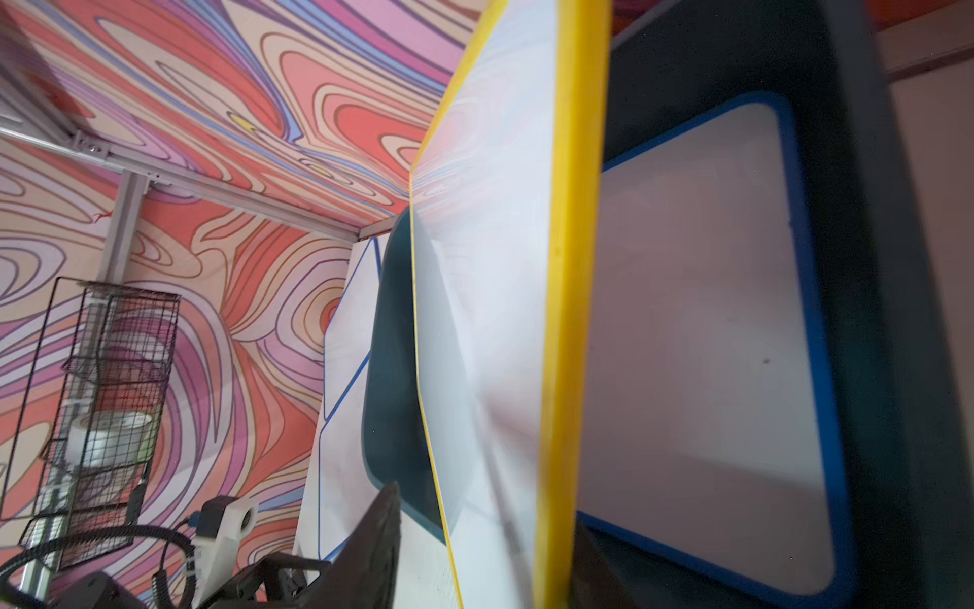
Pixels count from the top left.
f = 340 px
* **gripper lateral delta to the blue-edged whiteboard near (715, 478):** 11cm right.
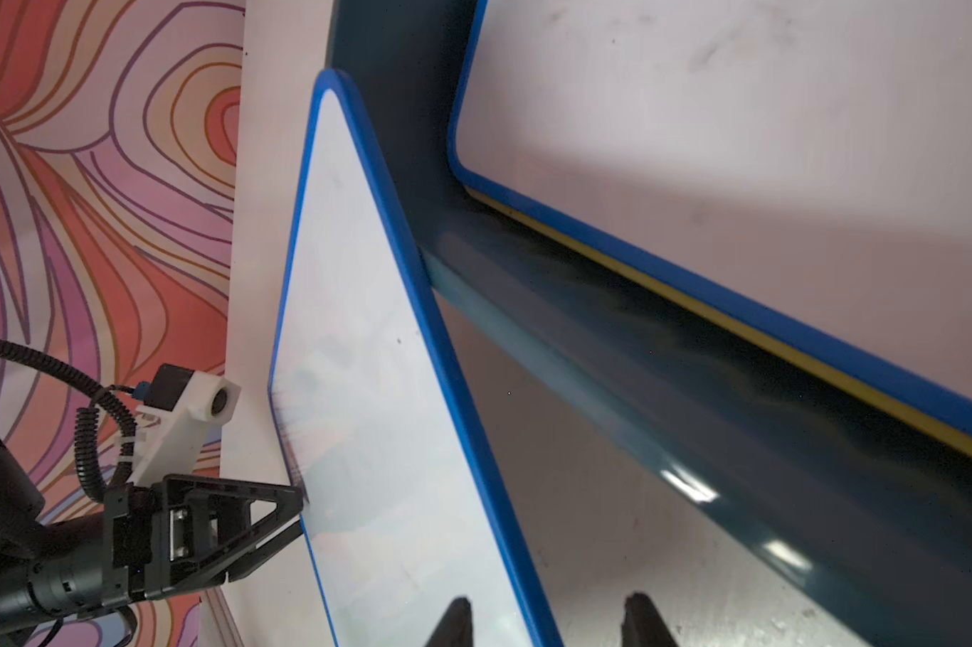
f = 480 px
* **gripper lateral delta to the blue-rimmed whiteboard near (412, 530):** 5cm left.
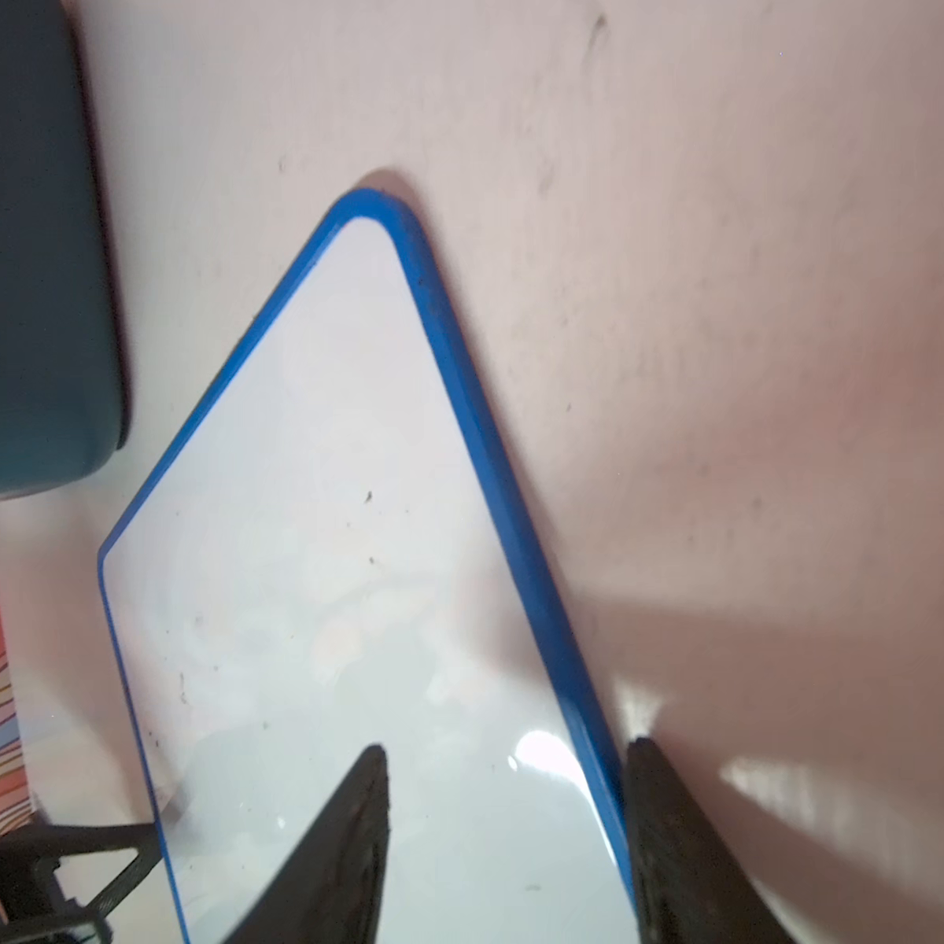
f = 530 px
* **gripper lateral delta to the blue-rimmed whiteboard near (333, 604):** 5cm left.
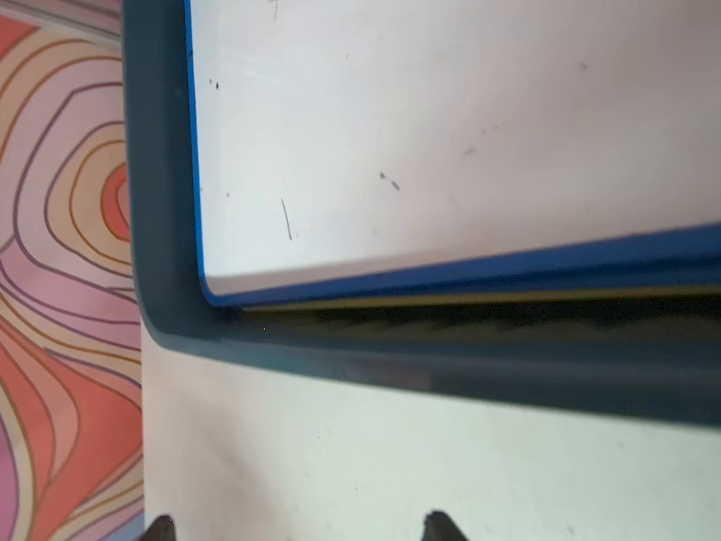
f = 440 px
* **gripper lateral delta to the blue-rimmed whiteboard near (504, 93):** 5cm right.
